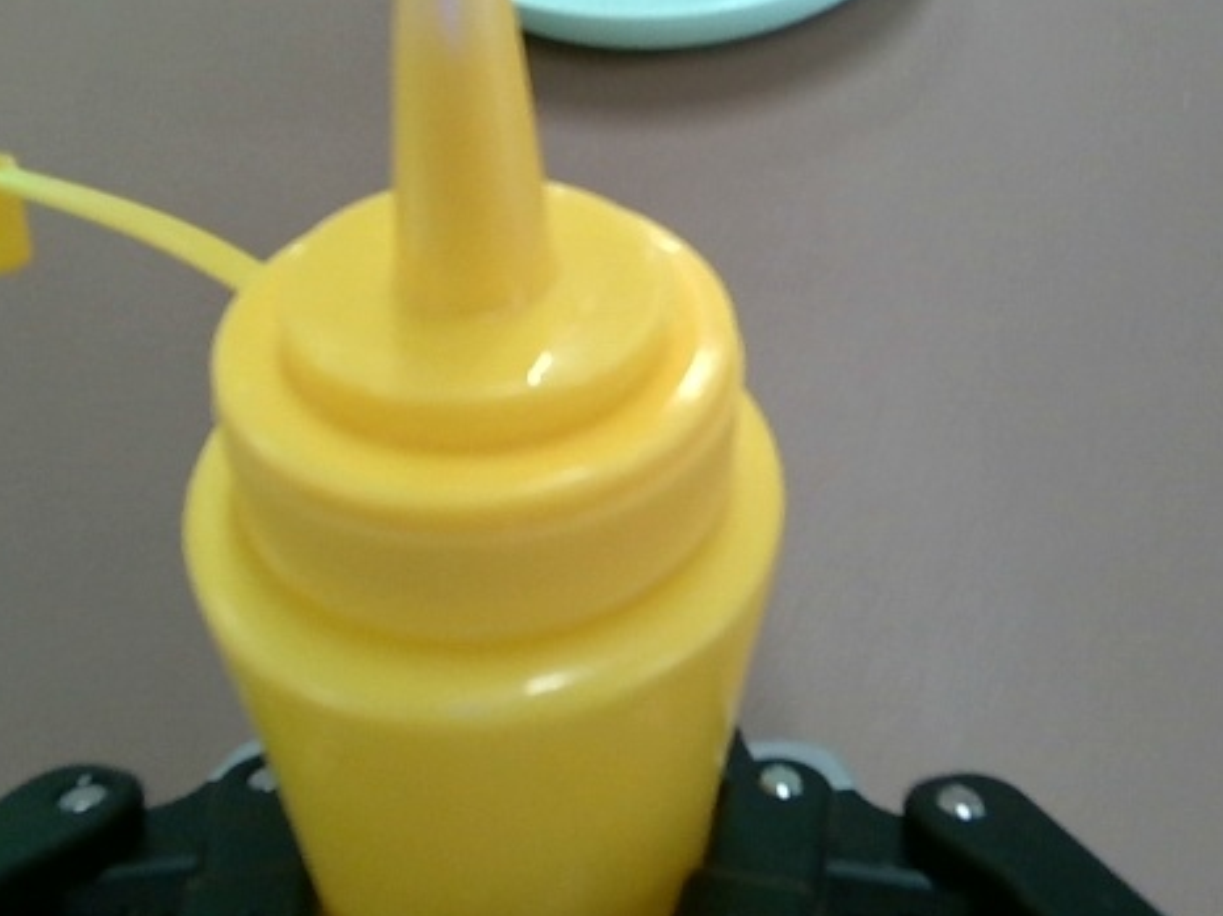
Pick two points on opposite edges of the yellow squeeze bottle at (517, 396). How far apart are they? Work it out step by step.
Physical span ≈ 5.0 cm
Edges: (189, 498), (735, 330)
Span in the image = √((735 − 189)² + (498 − 330)²) = 571 px
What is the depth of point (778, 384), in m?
0.25
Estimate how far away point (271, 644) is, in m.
0.08
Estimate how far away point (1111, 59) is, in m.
0.31
